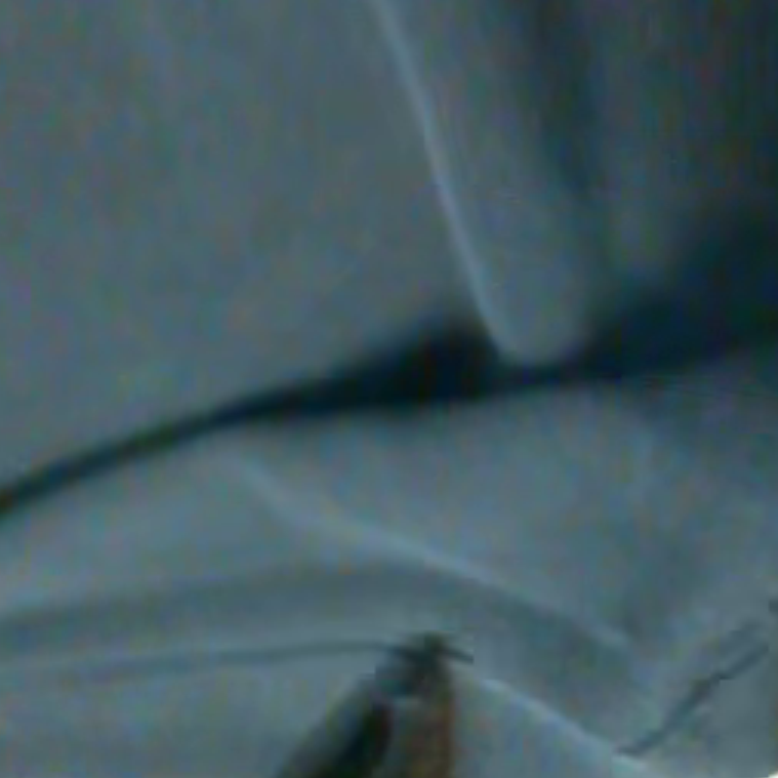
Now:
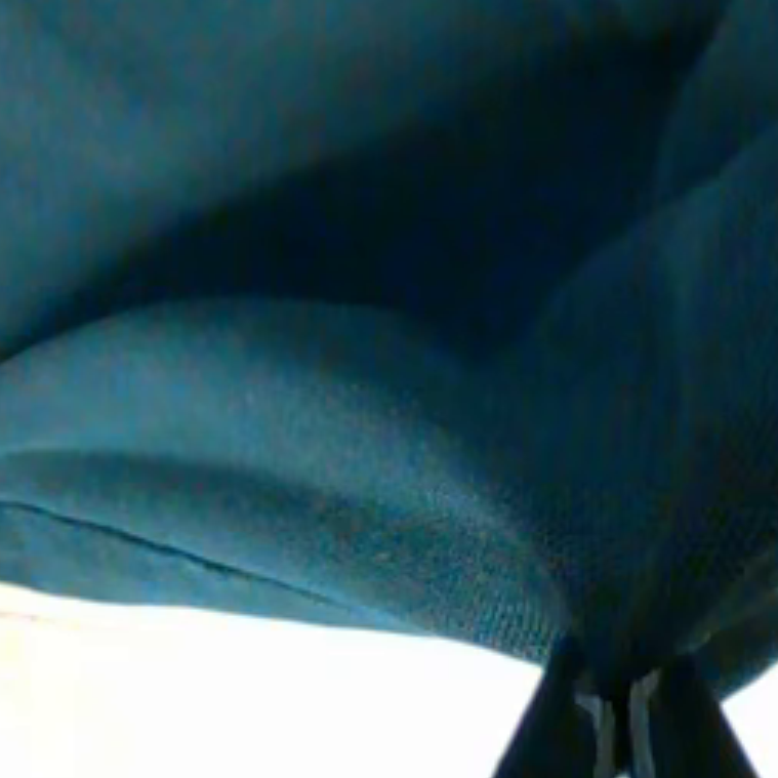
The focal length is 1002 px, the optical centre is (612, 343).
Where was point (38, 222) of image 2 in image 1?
out of view
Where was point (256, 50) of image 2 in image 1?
[147, 238]
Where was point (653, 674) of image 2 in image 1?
on the gripper
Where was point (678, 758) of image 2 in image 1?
on the gripper
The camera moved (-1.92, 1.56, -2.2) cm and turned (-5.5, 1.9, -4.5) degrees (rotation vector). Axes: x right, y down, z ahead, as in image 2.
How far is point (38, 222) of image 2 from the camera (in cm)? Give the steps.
Same point in image 1: out of view, so can't triangulate
Depth by eye ≈ 23.4 cm
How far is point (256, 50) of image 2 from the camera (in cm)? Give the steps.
Same point in image 1: (147, 238)
Lens distortion: small
Corrected for the turn = (147, 238) rotated by (5.5, -1.9, 4.5) degrees = (112, 98)
Shift in x = 112 − 256 = -144 px
Pixels from centre = 112 − 612 = -500 px
Depth = (focal length × move right − pixels from centre × move ahead) / shift = (1002 × (-1.92) − (-500) × (-2.2)) / (-144) = (-1923.84 − 1100) / (-144) = -3023.84 / (-144) = 21.0 cm
